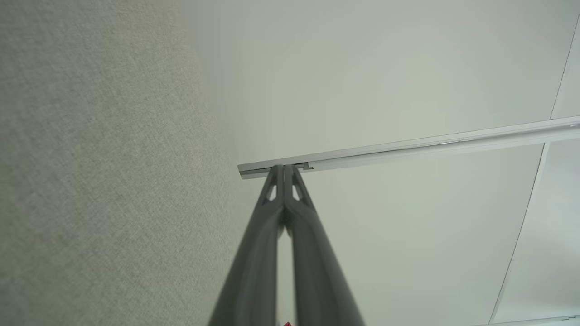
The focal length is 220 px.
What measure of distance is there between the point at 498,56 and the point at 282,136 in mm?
663

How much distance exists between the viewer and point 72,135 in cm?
14.4

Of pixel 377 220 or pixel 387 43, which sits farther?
pixel 377 220

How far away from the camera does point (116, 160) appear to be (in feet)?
0.570

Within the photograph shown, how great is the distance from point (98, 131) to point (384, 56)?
2.183ft

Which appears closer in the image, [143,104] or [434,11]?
[143,104]

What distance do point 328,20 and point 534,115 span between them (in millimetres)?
707

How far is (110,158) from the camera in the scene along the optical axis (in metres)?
0.170

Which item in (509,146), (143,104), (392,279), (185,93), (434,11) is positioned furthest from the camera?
(392,279)

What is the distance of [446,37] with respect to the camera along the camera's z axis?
1.925ft

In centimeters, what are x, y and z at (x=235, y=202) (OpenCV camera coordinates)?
(-9.2, 8.0, 38.4)

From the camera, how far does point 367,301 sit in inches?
43.80

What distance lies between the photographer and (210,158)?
0.325 m

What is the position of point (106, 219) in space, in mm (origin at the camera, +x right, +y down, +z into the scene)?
(-134, 47, 158)

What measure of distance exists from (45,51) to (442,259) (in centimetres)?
125.9

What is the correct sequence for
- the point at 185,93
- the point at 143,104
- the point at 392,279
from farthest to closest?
the point at 392,279
the point at 185,93
the point at 143,104

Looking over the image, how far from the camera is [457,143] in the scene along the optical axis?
0.716 m

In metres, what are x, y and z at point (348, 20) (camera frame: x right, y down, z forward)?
(0.158, -0.360, 0.585)

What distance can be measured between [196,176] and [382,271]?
103.4 cm

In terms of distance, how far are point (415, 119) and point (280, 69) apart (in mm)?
446

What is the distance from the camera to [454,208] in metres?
0.822

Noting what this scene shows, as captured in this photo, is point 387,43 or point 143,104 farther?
point 387,43

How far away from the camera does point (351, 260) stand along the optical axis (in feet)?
3.222
